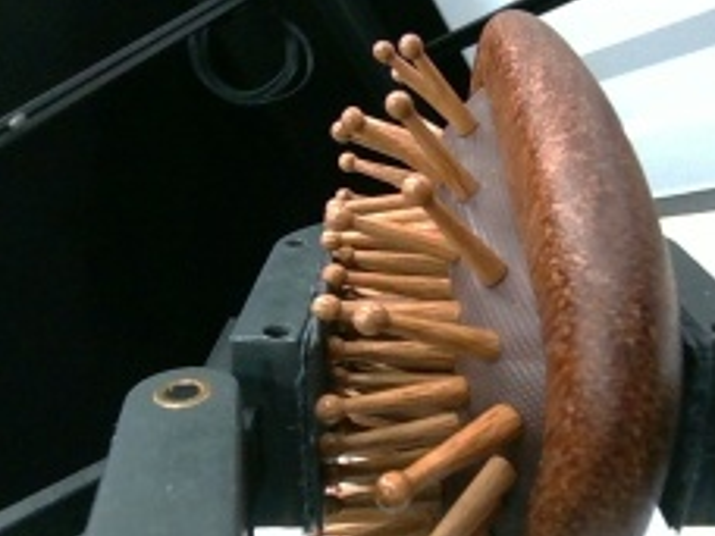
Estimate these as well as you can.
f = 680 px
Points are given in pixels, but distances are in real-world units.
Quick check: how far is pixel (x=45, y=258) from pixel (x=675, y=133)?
1.32 m.
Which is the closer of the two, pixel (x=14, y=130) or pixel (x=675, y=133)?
Pixel (x=14, y=130).
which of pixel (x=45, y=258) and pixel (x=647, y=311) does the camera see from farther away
Pixel (x=45, y=258).
